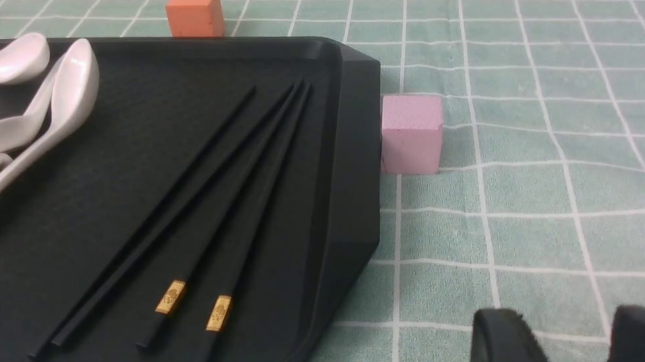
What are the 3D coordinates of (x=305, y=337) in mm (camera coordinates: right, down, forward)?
(-7, 64, 243)

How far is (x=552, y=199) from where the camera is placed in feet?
1.046

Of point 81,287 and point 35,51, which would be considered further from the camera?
point 35,51

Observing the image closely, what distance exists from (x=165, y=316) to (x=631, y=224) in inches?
9.09

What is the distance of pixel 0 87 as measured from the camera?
0.429 metres

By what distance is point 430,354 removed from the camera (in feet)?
0.822

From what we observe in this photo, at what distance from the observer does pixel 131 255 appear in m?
0.300

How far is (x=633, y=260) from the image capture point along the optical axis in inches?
11.20

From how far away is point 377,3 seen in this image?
0.510 metres

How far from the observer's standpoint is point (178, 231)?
311 mm

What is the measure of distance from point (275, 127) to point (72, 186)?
124 millimetres

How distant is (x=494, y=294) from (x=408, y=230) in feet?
0.179

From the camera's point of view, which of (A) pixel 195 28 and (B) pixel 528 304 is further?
(A) pixel 195 28

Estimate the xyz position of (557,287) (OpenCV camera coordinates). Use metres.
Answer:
(0.107, 0.049, 0.274)

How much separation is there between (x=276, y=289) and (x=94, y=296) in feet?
0.286

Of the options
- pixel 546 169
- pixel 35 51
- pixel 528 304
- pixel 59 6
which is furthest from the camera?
pixel 59 6

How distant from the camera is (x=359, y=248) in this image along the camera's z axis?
10.51 inches

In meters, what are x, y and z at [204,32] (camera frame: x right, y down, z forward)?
(-0.088, -0.111, 0.452)

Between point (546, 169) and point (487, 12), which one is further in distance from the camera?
point (487, 12)

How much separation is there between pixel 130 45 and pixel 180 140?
0.121 m

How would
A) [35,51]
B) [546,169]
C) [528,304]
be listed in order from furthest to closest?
[35,51] → [546,169] → [528,304]

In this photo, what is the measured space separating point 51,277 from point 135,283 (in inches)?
1.71

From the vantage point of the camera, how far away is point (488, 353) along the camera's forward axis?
10.2 centimetres
